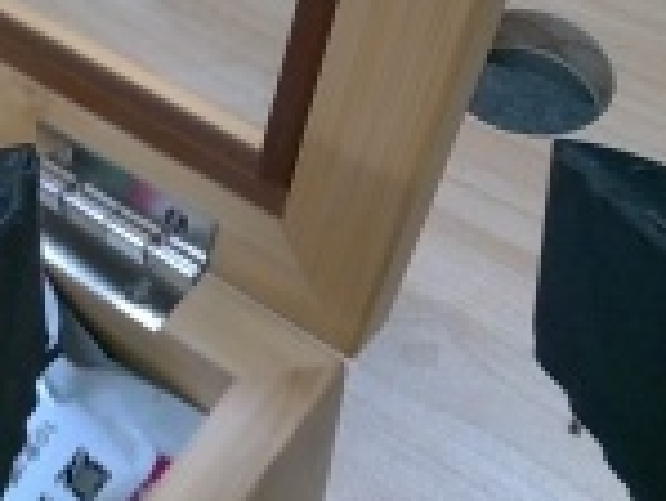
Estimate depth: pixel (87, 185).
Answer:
16.4cm
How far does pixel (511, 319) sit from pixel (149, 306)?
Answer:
11.3cm
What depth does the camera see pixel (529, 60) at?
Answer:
29.3cm
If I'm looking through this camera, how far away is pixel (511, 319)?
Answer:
24.3cm
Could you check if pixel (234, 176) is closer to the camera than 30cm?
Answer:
yes
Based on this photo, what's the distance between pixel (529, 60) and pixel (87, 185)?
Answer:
17.0cm
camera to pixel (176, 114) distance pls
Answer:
15.4cm
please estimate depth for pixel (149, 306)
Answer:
15.7cm
